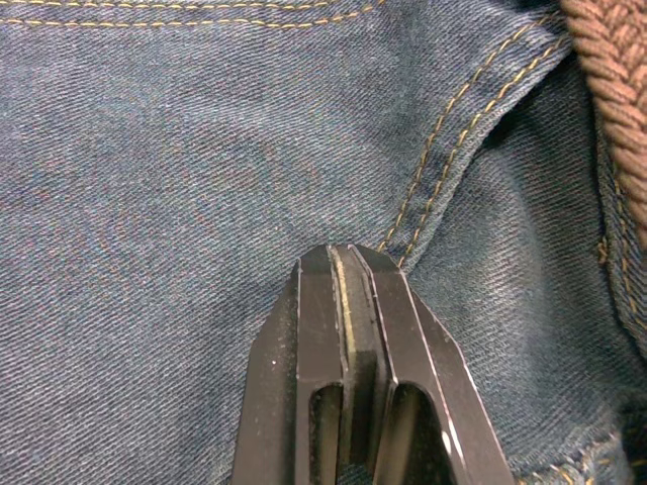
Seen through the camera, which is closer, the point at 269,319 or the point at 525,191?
the point at 269,319

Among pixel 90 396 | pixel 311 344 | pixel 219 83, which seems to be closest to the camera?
pixel 311 344

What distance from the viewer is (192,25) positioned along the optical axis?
113 millimetres

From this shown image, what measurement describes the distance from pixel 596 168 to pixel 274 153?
7.6 centimetres

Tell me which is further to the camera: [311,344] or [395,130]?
[395,130]

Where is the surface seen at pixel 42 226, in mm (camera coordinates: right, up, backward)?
(-70, 4, -99)

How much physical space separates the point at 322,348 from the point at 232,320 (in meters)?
0.039

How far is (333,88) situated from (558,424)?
3.74 inches

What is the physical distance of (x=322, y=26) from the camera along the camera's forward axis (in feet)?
0.368

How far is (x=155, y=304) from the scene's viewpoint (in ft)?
0.302

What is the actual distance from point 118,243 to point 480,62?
0.094 meters

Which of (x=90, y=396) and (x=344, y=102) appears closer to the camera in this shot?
(x=90, y=396)

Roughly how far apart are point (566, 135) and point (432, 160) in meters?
0.031

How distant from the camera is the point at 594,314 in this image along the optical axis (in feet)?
0.277

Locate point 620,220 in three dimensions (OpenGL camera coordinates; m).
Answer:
(0.062, 0.005, -0.082)

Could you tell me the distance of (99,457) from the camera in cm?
8.1

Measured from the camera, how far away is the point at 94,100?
10.7 centimetres

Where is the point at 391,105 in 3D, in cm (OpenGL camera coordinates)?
(1.8, 3.5, -10.2)

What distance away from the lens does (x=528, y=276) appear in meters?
0.090

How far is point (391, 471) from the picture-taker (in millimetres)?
63

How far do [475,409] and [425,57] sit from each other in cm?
7.9

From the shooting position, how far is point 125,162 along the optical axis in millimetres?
101

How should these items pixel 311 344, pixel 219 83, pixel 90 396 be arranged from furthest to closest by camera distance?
pixel 219 83, pixel 90 396, pixel 311 344
